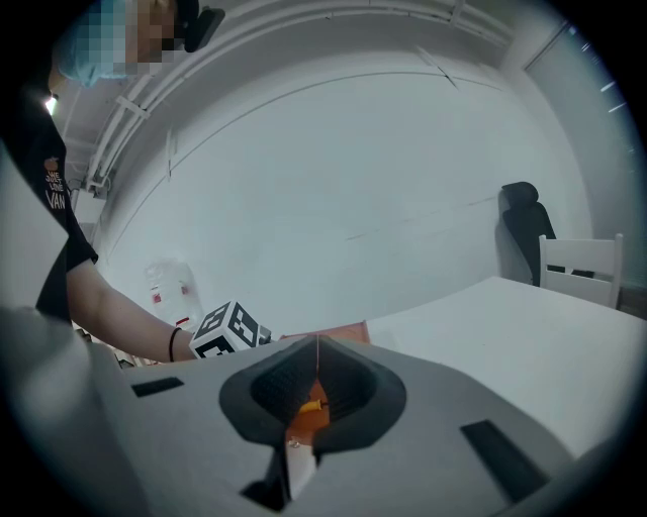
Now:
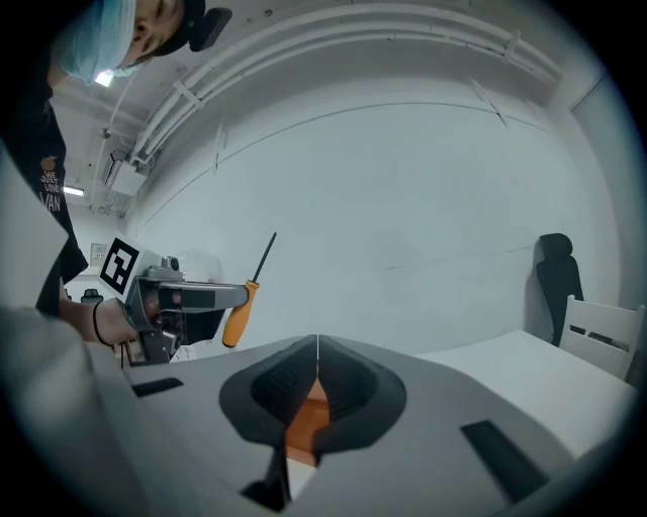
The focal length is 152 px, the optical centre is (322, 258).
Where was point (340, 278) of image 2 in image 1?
[304, 257]
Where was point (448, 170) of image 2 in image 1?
[396, 135]
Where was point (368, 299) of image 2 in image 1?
[335, 272]
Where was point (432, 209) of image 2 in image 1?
[384, 175]
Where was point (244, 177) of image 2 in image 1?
[198, 177]
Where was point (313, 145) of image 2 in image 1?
[260, 133]
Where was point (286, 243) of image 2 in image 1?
[247, 234]
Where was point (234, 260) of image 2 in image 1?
[201, 261]
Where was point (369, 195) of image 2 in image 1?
[320, 171]
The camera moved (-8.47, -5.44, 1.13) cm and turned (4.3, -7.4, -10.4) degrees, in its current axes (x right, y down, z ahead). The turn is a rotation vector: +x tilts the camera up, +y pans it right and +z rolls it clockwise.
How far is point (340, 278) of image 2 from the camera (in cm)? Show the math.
Match in image 1: (304, 257)
Lens distortion: small
With the camera's turn undone = (304, 257) rotated by (-4.3, 7.4, 10.4) degrees = (323, 267)
Disparity in x = 323 - 340 = -17 px
Pixels from centre = 323 - 322 = 1 px
Depth = (focal length * move right - pixels from centre * move ahead) / disparity = (152 * (-8.47) - 1 * 1.13) / (-17) = (-1287.44 - 1.13) / (-17) = -1288.57 / (-17) = 75.8 cm
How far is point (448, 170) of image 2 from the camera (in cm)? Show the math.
Match in image 1: (396, 135)
Lens distortion: too large to triangulate
Depth: about 63.1 cm
